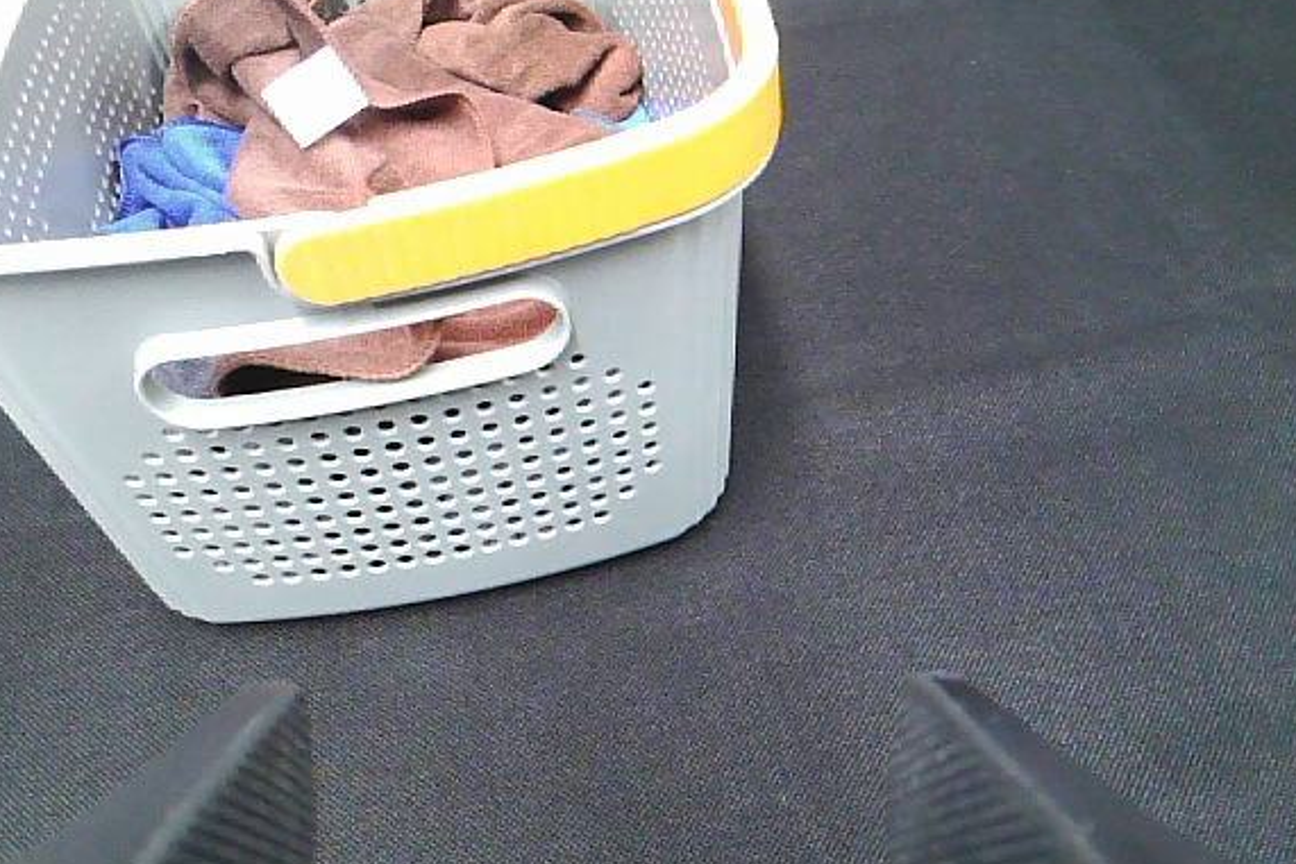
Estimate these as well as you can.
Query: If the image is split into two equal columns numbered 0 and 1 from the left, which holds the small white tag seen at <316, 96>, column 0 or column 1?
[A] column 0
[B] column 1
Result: A
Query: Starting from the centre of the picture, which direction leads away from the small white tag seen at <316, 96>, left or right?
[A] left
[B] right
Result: B
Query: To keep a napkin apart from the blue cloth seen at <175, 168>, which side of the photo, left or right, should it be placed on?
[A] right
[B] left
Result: A
